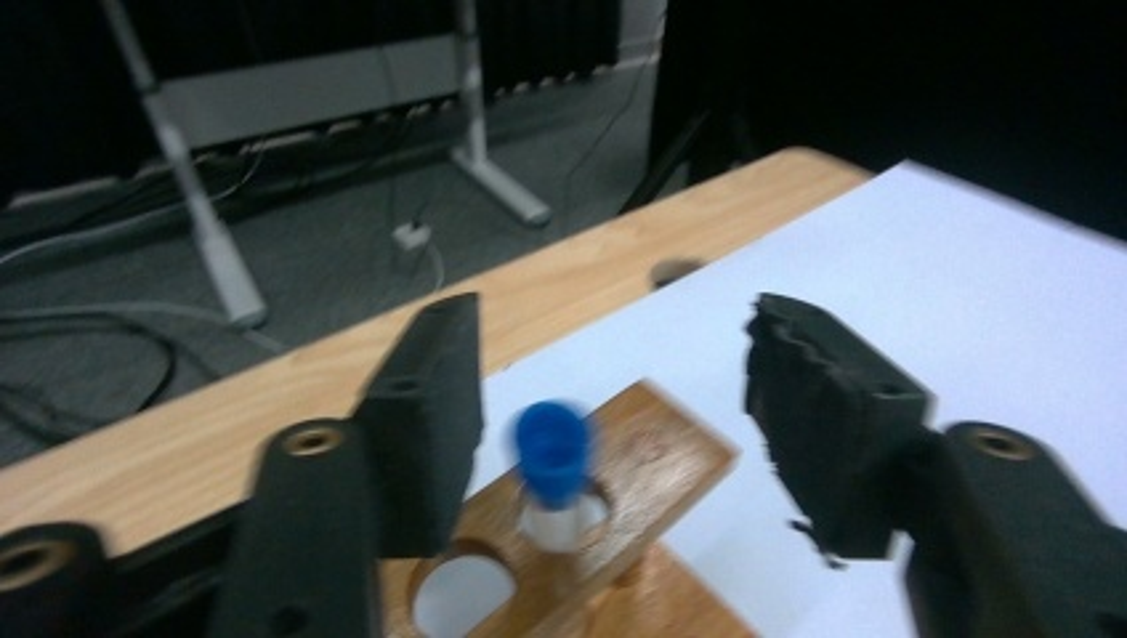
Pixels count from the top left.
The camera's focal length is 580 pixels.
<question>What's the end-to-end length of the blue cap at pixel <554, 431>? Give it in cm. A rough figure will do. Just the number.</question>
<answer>2</answer>
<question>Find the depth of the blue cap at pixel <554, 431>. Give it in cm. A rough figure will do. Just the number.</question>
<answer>11</answer>
